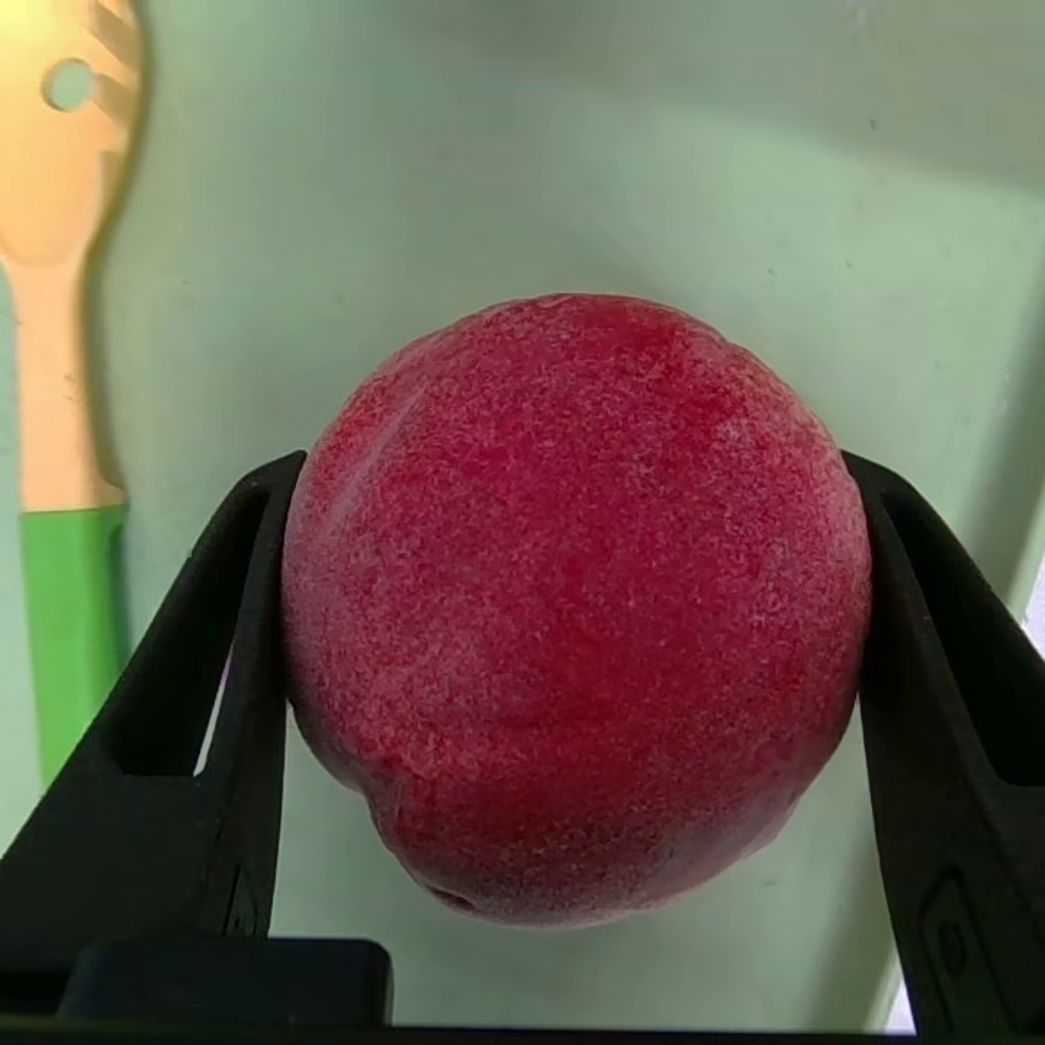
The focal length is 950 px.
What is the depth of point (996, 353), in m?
0.155
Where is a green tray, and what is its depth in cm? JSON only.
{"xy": [854, 171], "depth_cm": 15.9}
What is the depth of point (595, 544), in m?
0.091
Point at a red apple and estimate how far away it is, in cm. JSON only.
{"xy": [576, 553], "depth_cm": 9.1}
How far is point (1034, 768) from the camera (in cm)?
9.0
